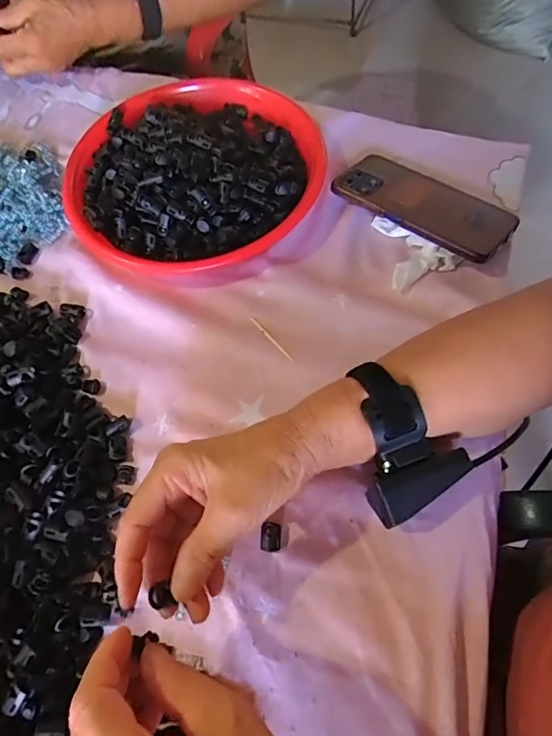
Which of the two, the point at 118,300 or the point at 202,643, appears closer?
the point at 202,643

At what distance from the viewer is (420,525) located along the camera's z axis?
13.06 inches

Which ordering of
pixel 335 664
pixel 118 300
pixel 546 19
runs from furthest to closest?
pixel 546 19 → pixel 118 300 → pixel 335 664

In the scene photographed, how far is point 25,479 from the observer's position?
0.342 metres

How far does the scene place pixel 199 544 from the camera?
26.5 centimetres

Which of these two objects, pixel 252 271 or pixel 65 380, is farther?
pixel 252 271

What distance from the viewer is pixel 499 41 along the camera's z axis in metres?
1.346

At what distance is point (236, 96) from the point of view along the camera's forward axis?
516 millimetres

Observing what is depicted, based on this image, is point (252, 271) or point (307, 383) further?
point (252, 271)

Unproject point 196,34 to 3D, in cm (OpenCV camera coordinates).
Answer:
(-10.5, -44.4, 62.5)

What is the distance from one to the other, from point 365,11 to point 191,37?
1198 mm

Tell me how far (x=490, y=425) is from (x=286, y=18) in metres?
1.608

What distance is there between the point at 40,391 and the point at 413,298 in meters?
0.318

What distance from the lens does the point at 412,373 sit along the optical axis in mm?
312

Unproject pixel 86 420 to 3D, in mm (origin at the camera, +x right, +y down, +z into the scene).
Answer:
(-150, 41, 371)

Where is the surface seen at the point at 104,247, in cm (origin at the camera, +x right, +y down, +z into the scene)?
(-15.6, -11.0, 42.6)

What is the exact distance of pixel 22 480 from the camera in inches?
13.48

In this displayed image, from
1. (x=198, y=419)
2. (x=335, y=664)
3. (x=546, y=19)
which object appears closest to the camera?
(x=335, y=664)

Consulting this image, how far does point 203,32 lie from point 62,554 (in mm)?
646

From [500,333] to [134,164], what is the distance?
35.2cm

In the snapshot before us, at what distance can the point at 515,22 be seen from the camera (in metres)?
1.294

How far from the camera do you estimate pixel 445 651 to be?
0.976 feet

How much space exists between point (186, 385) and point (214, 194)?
0.580 feet
